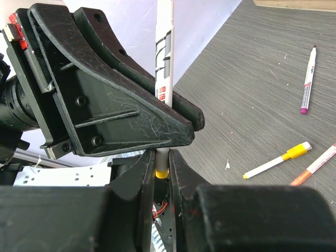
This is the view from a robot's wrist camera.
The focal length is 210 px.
How far does the spot at pixel (106,181) lie from the point of view of this shot?
a. 24.9 cm b. 38.4 cm
b

Estimate the camera's range to the yellow cap at (161,172).
a. 14.3 cm b. 27.0 cm
a

So how far away from us is the spot at pixel (278,182) in this picture?
a. 15.8 cm b. 67.8 cm c. 32.7 cm d. 140.5 cm
c

Report the point-to-point distance between the spot at pixel (219,159) and the spot at pixel (313,83).
a. 21.4 cm b. 12.1 cm c. 37.8 cm
a

the camera and the spot at pixel (313,83) less than 50 cm apart?
a. Yes b. No
a

Of the two, the spot at pixel (232,35) and the spot at pixel (219,159), which is closest to the camera?
a. the spot at pixel (232,35) b. the spot at pixel (219,159)
b

